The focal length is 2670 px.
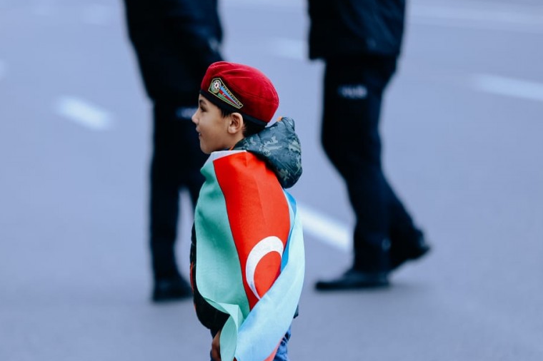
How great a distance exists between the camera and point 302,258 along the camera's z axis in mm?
6402

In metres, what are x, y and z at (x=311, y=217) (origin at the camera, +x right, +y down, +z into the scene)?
(0.23, 0.21, 15.24)

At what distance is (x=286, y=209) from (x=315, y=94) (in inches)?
723

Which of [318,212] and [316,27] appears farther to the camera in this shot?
[318,212]

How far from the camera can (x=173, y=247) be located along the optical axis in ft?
39.4

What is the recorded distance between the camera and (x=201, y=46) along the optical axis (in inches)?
448

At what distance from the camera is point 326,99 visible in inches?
465

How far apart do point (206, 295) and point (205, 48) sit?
5.11m

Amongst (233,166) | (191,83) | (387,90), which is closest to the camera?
(233,166)

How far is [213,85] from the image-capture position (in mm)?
6423

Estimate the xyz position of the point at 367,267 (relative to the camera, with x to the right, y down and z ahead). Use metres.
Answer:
(0.43, 0.39, 12.00)

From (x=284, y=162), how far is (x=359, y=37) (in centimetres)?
516

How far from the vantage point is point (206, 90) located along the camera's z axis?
6.47 m

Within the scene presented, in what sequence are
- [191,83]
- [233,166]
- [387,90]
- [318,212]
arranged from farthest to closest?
[387,90] → [318,212] → [191,83] → [233,166]

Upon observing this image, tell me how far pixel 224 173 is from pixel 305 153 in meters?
13.0

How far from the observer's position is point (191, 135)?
1180cm

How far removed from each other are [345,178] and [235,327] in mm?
5700

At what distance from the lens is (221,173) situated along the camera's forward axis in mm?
6285

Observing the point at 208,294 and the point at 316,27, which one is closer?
the point at 208,294

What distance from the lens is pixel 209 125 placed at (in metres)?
6.48

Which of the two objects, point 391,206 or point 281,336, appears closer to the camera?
point 281,336

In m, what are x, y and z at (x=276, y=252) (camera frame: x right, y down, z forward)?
(0.01, 0.17, 6.25)

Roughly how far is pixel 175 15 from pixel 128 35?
53 cm
